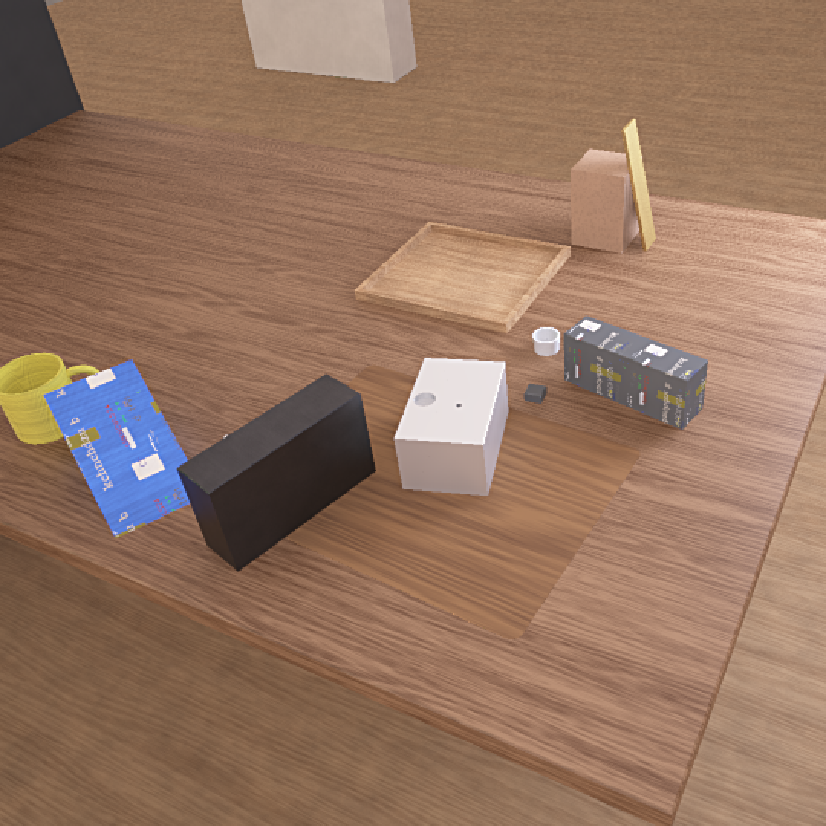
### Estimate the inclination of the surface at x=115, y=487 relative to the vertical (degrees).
65

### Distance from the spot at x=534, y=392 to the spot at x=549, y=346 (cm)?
9

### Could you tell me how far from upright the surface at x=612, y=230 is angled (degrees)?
0

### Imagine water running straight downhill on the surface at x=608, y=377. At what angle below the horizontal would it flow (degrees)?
90

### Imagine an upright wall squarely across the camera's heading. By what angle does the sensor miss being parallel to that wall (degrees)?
39

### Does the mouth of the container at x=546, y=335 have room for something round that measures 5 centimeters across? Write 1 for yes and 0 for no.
0

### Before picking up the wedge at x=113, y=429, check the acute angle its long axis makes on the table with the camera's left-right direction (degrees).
58

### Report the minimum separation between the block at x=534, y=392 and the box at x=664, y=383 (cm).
3

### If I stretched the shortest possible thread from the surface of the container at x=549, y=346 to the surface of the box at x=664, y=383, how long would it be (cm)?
4

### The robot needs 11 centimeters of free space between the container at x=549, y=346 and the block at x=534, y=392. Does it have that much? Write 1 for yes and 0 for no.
0

